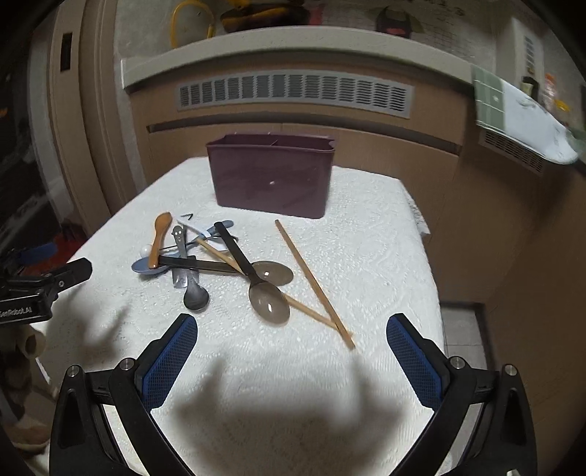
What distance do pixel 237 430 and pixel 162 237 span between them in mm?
270

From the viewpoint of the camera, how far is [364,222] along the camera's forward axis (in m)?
0.325

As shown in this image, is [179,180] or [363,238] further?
[179,180]

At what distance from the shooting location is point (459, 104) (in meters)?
0.322

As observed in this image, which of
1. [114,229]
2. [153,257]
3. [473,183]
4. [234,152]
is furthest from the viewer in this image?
[473,183]

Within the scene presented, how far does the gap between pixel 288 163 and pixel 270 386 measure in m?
0.254

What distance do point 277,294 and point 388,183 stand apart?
14.67 inches

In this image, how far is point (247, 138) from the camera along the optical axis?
1.118 ft

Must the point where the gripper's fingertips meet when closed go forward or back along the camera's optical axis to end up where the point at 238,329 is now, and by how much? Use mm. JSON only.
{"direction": "forward", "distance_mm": 63}

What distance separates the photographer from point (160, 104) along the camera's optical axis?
1.543 feet

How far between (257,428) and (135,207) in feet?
1.395

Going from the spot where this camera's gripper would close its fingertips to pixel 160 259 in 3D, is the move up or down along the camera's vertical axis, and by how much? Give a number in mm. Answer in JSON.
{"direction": "up", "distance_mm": 23}

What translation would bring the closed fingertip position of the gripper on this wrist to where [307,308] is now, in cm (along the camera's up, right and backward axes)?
(-2.0, 1.3, -7.9)

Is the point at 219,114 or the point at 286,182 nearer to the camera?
the point at 286,182

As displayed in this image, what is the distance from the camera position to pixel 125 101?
444 mm

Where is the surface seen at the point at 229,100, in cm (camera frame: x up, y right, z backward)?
(36.2, -15.3, -44.9)

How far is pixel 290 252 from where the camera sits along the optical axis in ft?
0.904

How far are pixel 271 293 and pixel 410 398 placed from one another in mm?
160

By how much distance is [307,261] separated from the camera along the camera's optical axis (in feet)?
0.861

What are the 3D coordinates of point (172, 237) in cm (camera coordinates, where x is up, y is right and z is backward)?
(1.5, -17.2, -29.2)

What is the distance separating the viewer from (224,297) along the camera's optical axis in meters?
0.220

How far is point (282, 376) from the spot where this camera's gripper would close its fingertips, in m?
0.074

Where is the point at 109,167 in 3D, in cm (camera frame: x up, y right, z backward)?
(24.9, -56.1, -48.9)

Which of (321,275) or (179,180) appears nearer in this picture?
(321,275)

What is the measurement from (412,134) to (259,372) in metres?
0.534

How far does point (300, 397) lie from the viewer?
14.7 centimetres

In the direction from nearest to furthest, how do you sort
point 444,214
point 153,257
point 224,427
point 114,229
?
point 224,427
point 153,257
point 114,229
point 444,214
